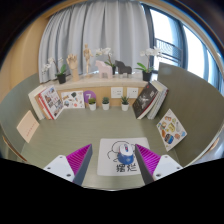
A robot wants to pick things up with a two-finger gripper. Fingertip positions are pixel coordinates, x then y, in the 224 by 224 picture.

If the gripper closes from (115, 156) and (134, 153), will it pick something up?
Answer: Yes

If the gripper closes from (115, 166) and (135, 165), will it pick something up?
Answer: No

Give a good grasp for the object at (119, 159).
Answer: [[115, 155], [134, 154]]

